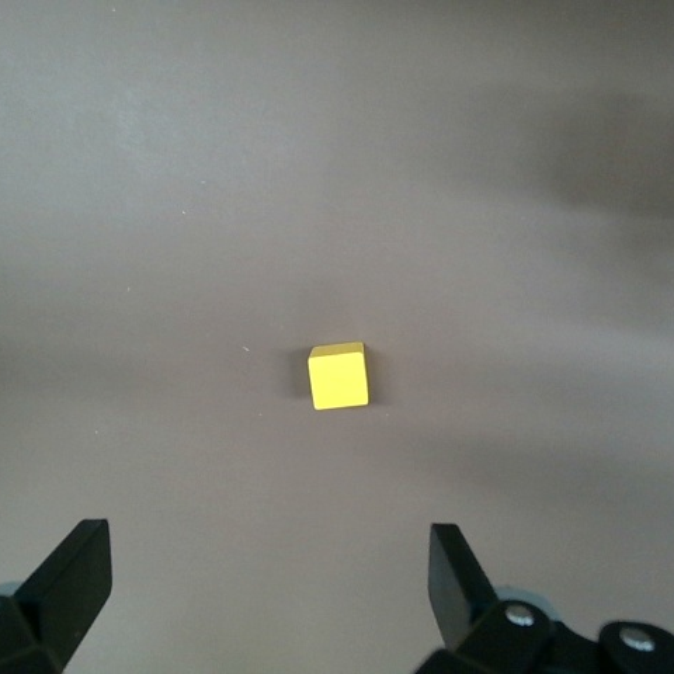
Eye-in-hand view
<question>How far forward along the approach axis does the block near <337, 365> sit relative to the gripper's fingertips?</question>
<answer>32.0 cm</answer>
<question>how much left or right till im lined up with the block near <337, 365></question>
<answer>right 3.7 cm</answer>
